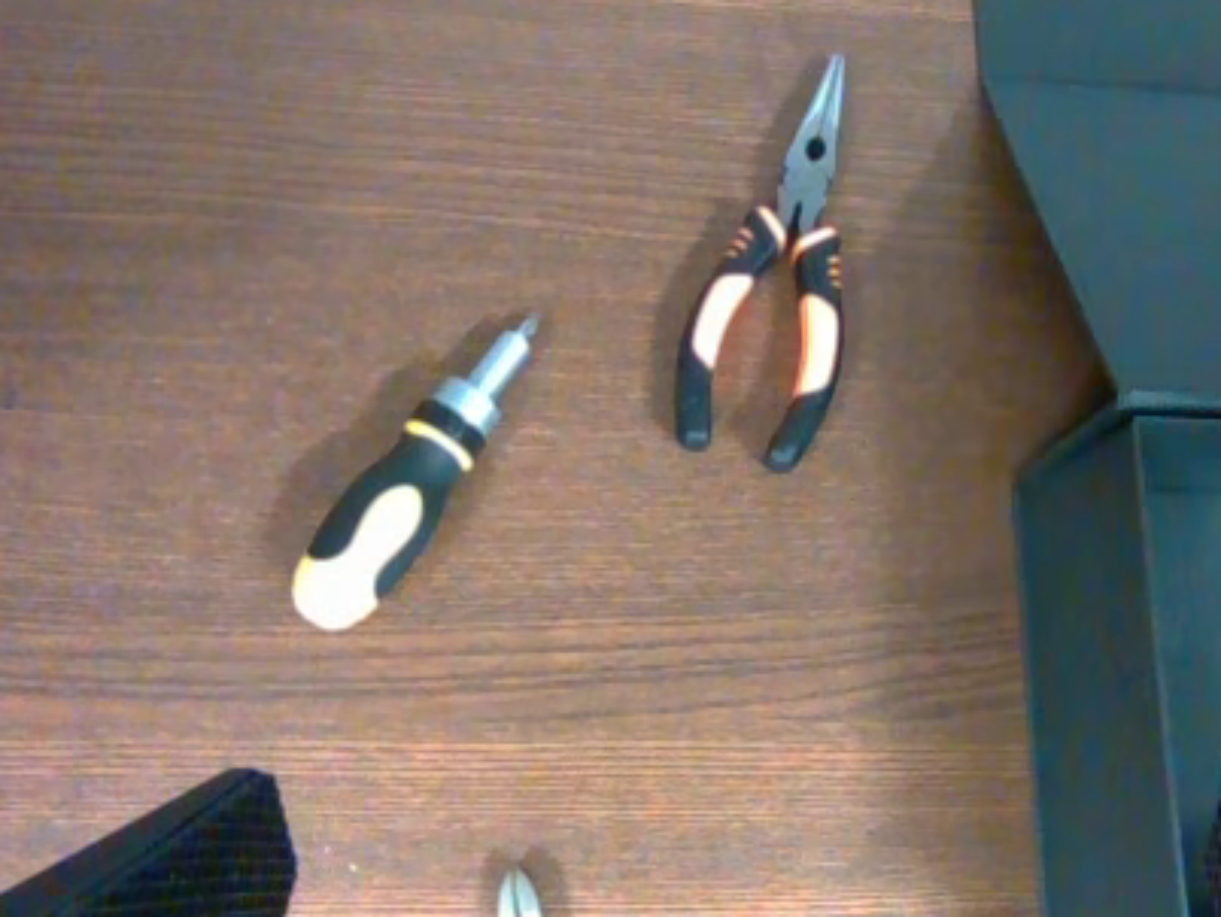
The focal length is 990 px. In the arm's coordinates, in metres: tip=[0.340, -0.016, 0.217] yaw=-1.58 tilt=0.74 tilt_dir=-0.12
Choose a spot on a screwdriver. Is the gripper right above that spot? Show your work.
Screwdriver: at (378, 526)
Spot straight below the gripper: (676, 772)
Error right in the picture ≈ -0.091 m
Error up in the picture ≈ 0.069 m
Picture right, in the arm's axes = (cos(yaw), sin(yaw)) = (cos(-1.58), sin(-1.58)) = (-0.009, -1.000)
Picture up, in the arm's axes = (-sin(yaw), cos(yaw)) = (1.000, -0.009)
Move = error right * picture right + error up * picture up = -0.091 * (-0.009, -1.000) + 0.069 * (1.000, -0.009) = (0.070, 0.090) m
Target = tip + move = (0.340, -0.016) + (0.070, 0.090) = (0.410, 0.074) m
Distance to move = sqrt(0.070^2 + 0.090^2) = 0.114 m
Lined up (within 0.02 m)? 0.114 >= 0.02, so no
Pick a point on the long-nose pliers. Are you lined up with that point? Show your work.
Long-nose pliers: at (791, 223)
Spot straight below the gripper: (676, 772)
Error right in the picture ≈ 0.034 m
Error up in the picture ≈ 0.188 m
Picture right, in the arm's axes = (cos(yaw), sin(yaw)) = (cos(-1.58), sin(-1.58)) = (-0.009, -1.000)
Picture up, in the arm's axes = (-sin(yaw), cos(yaw)) = (1.000, -0.009)
Move = error right * picture right + error up * picture up = 0.034 * (-0.009, -1.000) + 0.188 * (1.000, -0.009) = (0.188, -0.036) m
Target = tip + move = (0.340, -0.016) + (0.188, -0.036) = (0.528, -0.052) m
Distance to move = sqrt(0.188^2 + (-0.036)^2) = 0.191 m
Lined up (within 0.02 m)? 0.191 >= 0.02, so no
